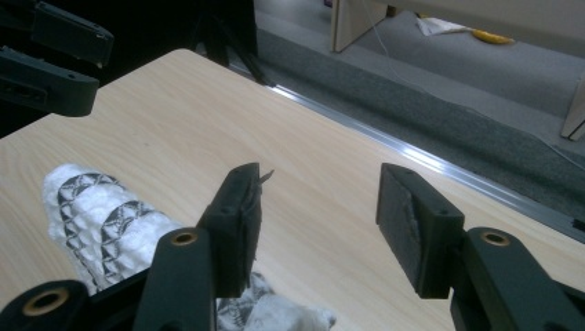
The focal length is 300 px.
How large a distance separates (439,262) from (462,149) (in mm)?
1361

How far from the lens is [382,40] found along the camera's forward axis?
180.8 cm

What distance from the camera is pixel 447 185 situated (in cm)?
37.4

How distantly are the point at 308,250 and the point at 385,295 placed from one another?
8.9 cm

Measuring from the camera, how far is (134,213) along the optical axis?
5.22 inches

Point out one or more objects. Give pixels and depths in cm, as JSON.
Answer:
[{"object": "cloth", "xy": [104, 213], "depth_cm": 13.3}]

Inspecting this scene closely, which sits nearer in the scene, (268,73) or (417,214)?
(417,214)

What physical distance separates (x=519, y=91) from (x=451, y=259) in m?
1.815

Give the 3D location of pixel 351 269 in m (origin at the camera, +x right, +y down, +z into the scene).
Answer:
(0.061, 0.108, 0.311)

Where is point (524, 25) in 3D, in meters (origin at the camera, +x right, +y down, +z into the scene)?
(0.887, -0.533, 1.134)

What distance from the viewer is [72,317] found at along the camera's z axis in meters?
0.049

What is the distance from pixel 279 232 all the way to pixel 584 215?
1.246m

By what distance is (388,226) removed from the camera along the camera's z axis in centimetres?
9.4

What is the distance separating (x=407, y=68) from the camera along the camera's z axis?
63.74 inches

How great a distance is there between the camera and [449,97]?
146.2 cm

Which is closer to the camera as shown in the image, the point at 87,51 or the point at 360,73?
the point at 87,51

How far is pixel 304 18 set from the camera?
2.021 m

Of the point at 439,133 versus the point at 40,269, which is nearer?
the point at 40,269
